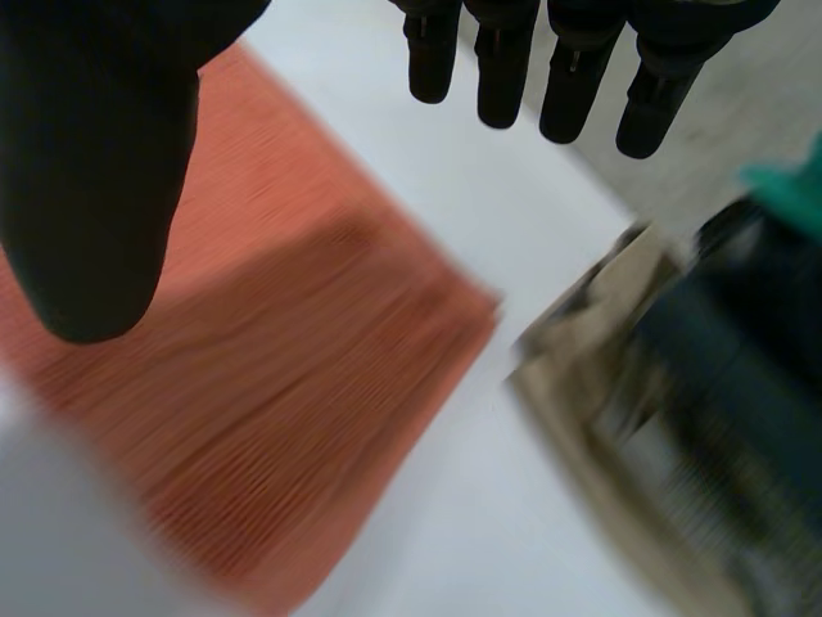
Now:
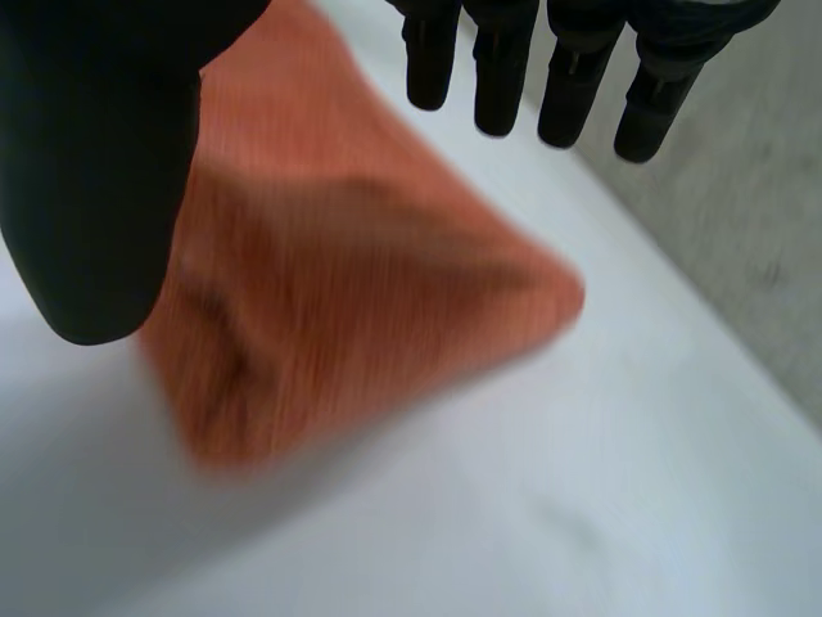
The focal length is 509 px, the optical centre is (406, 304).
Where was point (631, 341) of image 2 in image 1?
[346, 72]
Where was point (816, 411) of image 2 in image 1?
[591, 156]
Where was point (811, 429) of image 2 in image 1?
[588, 174]
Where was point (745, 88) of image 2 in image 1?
out of view
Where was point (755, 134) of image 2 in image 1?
out of view
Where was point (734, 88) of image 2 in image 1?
out of view
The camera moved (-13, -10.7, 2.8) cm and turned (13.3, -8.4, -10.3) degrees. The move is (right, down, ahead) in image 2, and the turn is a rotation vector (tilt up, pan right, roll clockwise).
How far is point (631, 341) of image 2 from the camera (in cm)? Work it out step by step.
In image 1: (346, 72)
Lens distortion: small
With the camera's turn undone = (346, 72) rotated by (-13.3, 8.4, 10.3) degrees = (452, 203)
Disparity in x = 452 - 631 = -179 px
Pixels from centre = 452 - 406 = 46 px
Depth = (focal length × move right - pixels from centre × move ahead) / disparity = (509 × (-13) - 46 × 2.8) / (-179) = (-6617 - 128.8) / (-179) = -6745.8 / (-179) = 37.7 cm
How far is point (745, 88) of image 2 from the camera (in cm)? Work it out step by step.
In image 1: out of view, so can't triangulate
Depth ≈ 55.9 cm
